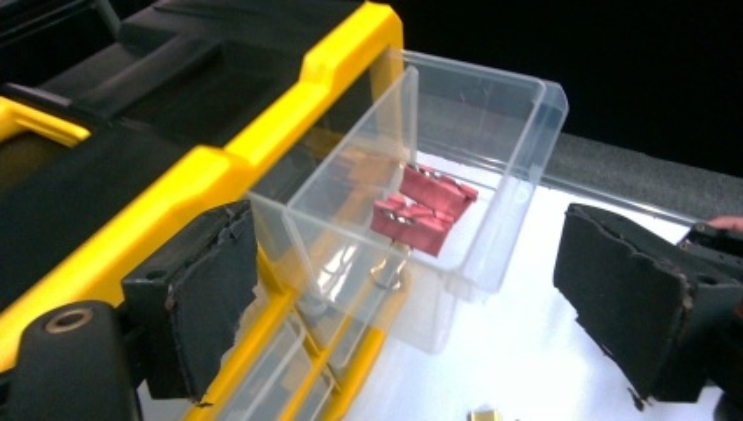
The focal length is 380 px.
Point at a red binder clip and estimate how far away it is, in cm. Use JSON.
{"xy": [430, 188], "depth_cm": 22.4}
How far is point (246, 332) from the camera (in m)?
0.190
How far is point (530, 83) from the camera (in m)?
0.179
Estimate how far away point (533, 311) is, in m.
0.410
